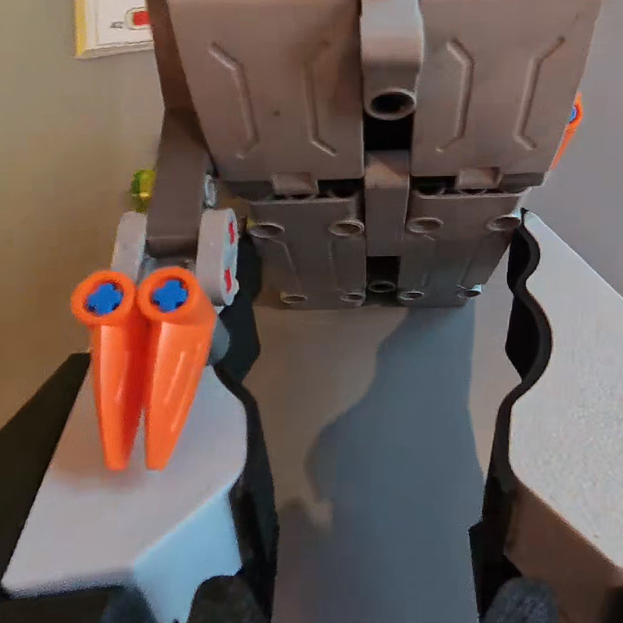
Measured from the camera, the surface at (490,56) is 8 centimetres away.
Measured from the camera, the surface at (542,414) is 8 centimetres away.
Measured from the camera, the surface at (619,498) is 7 centimetres away.
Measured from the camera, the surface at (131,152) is 20 centimetres away.
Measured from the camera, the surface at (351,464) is 16 centimetres away.
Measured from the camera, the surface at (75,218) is 19 centimetres away.
